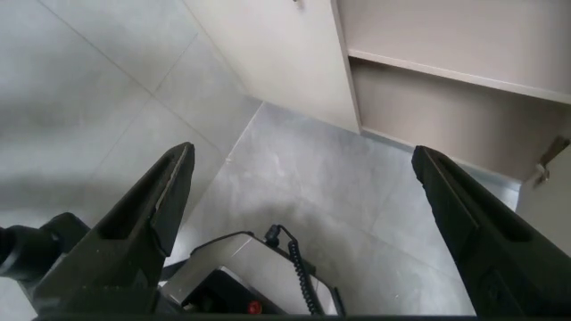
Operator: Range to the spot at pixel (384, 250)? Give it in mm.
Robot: about 789 millimeters
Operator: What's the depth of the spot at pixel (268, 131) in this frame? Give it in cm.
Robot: about 106.3 centimeters
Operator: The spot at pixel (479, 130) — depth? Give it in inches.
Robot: about 27.3 inches
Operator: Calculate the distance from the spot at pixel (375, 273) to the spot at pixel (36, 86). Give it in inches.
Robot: about 34.3 inches
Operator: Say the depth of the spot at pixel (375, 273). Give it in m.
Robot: about 0.776 meters
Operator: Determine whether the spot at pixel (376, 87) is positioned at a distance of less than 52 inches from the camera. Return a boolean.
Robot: true
